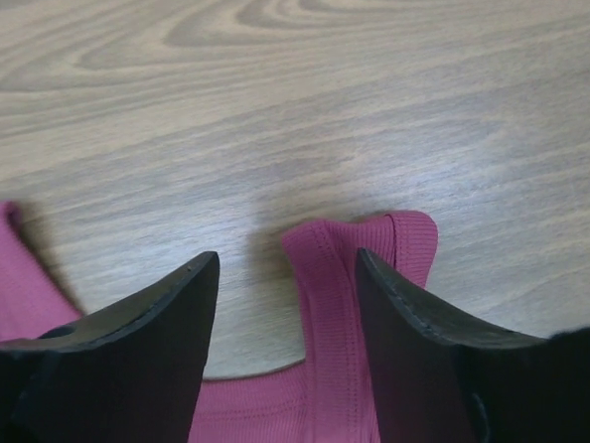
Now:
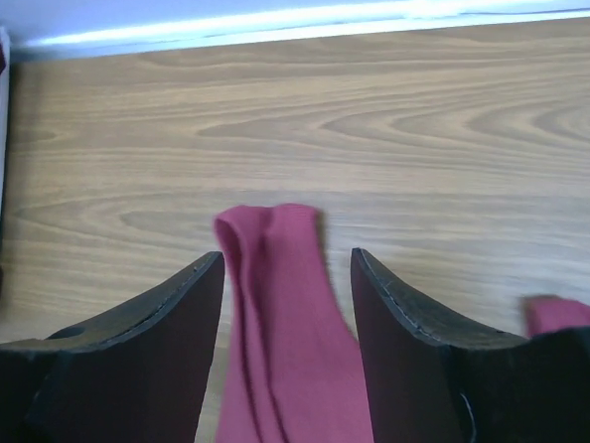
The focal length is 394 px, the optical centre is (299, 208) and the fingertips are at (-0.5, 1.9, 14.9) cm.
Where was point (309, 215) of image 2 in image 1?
out of view
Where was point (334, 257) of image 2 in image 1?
[61, 255]
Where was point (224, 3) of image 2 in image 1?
out of view
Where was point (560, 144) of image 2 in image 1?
[272, 39]
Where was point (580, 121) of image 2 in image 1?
[286, 5]
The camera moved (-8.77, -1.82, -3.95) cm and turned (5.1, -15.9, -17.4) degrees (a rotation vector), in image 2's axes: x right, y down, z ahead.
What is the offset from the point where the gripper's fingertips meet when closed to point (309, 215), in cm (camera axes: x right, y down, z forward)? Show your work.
In image 1: out of view, so can't triangulate
Depth by eye ≈ 25.2 cm
Right of the camera = (x - centre x) * depth / focal length = (309 - 299) * 25.2 / 394 = 0.6 cm
Down from the camera = (y - centre y) * depth / focal length = (215 - 208) * 25.2 / 394 = 0.4 cm
From the fingertips = (right, down, depth) - fingertips = (0.6, 0.4, 25.2) - (-0.5, 1.9, 14.9) = (1.1, -1.5, 10.3) cm
Is that point where the fingertips would close? no
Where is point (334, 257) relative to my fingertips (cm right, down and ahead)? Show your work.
In image 1: (61, 255)
Lens distortion: small
With the camera's turn undone = (61, 255) rotated by (-5.1, 15.9, 17.4) degrees = (182, 233)
Disparity in x = 182 - 334 = -152 px
Pixels from centre = 182 - 299 = -117 px
Depth = (focal length * move right - pixels from centre * move ahead) / disparity = (394 * (-8.77) - (-117) * (-3.95)) / (-152) = (-3455.38 - 462.15) / (-152) = -3917.53 / (-152) = 25.8 cm
Right of the camera = (x - centre x) * depth / focal length = (334 - 299) * 25.8 / 394 = 2.3 cm
Down from the camera = (y - centre y) * depth / focal length = (257 - 208) * 25.8 / 394 = 3.2 cm
From the fingertips = (right, down, depth) - fingertips = (2.3, 3.2, 25.8) - (-0.5, 1.9, 14.9) = (2.8, 1.3, 10.9) cm
Is that point where the fingertips would close? no
